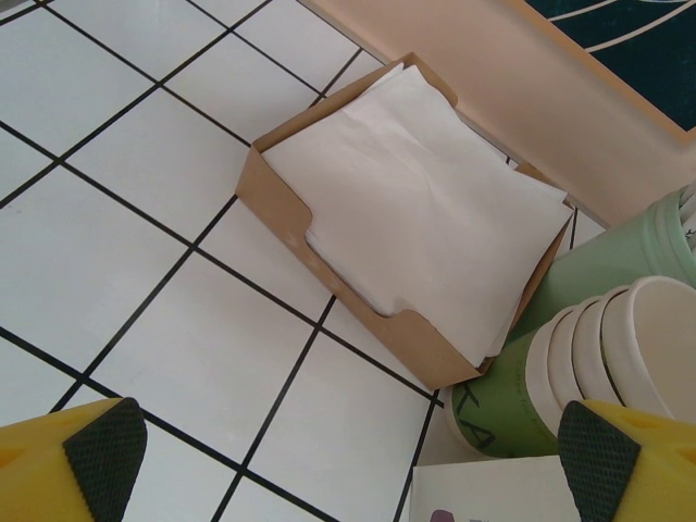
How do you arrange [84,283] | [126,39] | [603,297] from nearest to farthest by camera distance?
[603,297] < [84,283] < [126,39]

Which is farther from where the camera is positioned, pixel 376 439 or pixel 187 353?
pixel 376 439

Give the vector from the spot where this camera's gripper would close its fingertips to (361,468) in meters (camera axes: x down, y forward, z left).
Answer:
(0.093, 0.173, -0.008)

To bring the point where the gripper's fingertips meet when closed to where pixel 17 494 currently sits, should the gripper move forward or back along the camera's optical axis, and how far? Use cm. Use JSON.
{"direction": "back", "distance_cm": 3.2}

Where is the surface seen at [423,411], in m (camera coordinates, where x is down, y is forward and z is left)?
(0.104, 0.301, -0.054)

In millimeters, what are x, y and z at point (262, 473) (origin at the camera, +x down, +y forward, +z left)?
(119, 243, 47)

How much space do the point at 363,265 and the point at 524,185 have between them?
185 mm

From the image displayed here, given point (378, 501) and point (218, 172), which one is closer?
point (378, 501)

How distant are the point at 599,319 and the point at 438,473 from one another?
129 millimetres

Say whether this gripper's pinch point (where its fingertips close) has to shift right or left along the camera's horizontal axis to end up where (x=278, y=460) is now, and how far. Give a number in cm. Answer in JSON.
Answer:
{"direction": "left", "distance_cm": 4.0}

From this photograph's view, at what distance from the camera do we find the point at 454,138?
1.223 ft

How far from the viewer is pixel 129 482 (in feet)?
0.298

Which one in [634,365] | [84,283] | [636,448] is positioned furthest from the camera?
[84,283]

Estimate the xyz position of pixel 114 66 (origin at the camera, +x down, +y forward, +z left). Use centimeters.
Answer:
(-14.7, 31.9, 17.3)

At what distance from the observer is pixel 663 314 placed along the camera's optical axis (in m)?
0.225

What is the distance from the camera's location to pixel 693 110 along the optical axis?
0.409 metres

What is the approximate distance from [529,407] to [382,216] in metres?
0.154

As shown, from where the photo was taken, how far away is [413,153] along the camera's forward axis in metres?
0.346

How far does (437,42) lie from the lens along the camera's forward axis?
0.453 m

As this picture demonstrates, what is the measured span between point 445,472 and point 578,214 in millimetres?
360

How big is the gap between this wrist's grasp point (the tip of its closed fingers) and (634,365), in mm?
146

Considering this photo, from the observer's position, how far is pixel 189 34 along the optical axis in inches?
14.31

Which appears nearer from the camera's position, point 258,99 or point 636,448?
point 636,448

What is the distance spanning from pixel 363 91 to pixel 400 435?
269 mm

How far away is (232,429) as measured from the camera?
0.809 feet

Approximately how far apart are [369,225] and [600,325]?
0.155 meters

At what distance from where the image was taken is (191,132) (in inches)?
12.67
